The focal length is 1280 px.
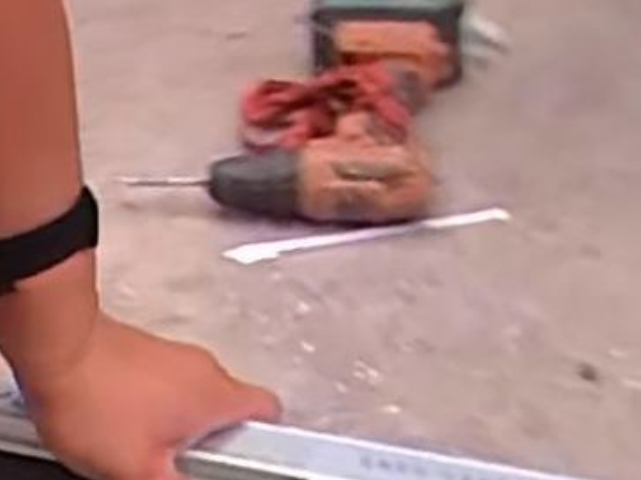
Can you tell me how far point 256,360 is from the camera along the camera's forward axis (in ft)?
2.715

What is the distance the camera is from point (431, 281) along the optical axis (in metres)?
0.883

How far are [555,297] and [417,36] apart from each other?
23.6 centimetres

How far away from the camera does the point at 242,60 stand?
109.7 cm

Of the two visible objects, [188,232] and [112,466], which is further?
[188,232]

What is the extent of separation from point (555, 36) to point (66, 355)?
740 millimetres

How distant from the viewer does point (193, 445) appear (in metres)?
0.598

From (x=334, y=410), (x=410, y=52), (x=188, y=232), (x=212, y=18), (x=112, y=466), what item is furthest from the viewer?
(x=212, y=18)

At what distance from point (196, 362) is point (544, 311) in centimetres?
36.3

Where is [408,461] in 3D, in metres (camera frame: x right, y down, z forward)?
(0.041, 0.102, 0.595)

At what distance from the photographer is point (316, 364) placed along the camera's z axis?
806mm

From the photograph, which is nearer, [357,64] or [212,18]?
[357,64]

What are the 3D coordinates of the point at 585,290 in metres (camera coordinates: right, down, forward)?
(0.188, 0.036, 0.937)

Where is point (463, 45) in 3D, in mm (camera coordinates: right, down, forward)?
(121, -167, 1115)

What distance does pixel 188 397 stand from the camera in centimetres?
59.6

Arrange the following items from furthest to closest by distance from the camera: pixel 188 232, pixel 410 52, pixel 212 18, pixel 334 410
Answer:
pixel 212 18, pixel 410 52, pixel 188 232, pixel 334 410

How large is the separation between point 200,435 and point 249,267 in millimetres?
298

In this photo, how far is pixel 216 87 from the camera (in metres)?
1.081

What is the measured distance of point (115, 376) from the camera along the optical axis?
0.585m

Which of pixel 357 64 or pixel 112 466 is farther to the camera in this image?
pixel 357 64

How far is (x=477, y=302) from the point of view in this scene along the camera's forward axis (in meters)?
0.880

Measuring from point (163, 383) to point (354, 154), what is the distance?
365mm

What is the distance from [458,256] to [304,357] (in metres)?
0.163
